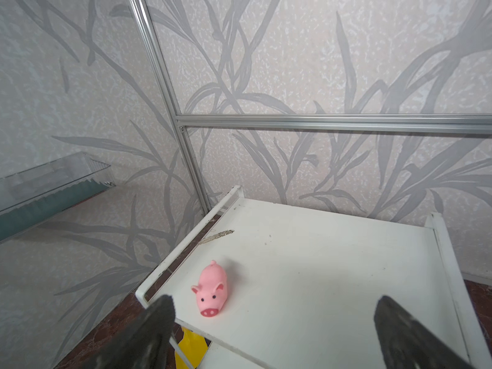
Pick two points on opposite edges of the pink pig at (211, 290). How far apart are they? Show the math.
Real span: about 3.3 cm
Edges: (198, 281), (225, 300)
Span in the image = sqrt((225 - 198)^2 + (300 - 281)^2) = 33 px
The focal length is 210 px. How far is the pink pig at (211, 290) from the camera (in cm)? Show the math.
Depth = focal length * real span / span in the image = 210 * 3.3 / 33 = 21.0 cm
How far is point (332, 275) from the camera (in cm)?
22.9
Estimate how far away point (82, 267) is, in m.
0.58
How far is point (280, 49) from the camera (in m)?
0.52
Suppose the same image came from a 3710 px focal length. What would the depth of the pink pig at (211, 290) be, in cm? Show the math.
Depth = focal length * real span / span in the image = 3710 * 3.3 / 33 = 371.0 cm
